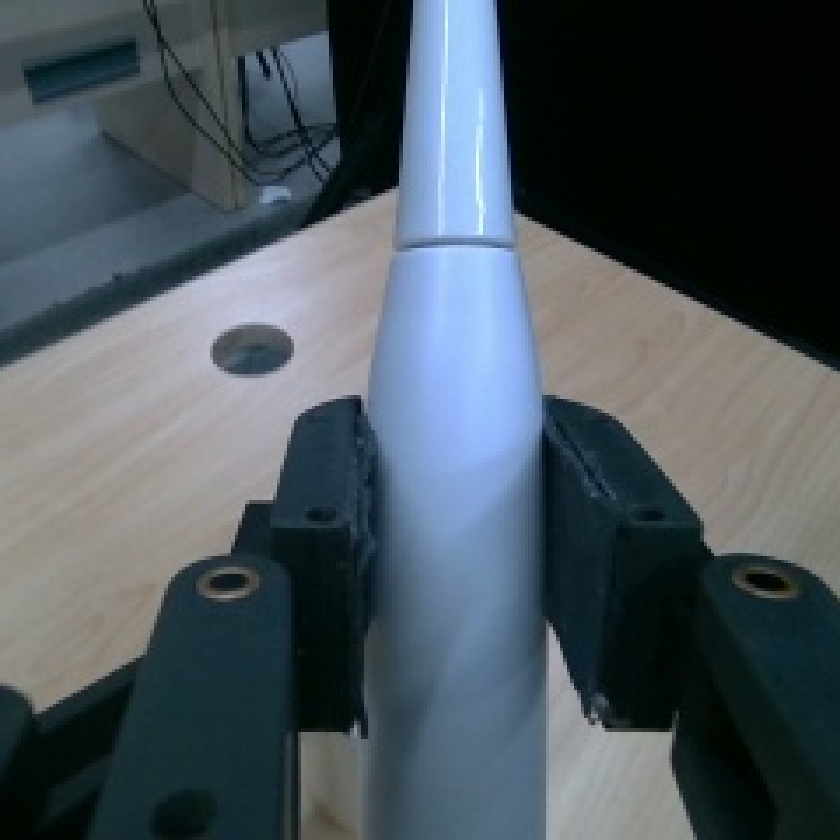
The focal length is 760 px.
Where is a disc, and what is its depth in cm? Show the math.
Position in the image: (250, 348)
Edges: (211, 350), (292, 350)
Size in the image = 292 - 211 = 81 px
True size ≈ 5.0 cm
Distance = focal length · true size / size in the image = 760 · 5.0 / 81 = 46.9 cm
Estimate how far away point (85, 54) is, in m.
1.367
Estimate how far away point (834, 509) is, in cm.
38.1
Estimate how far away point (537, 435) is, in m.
0.098
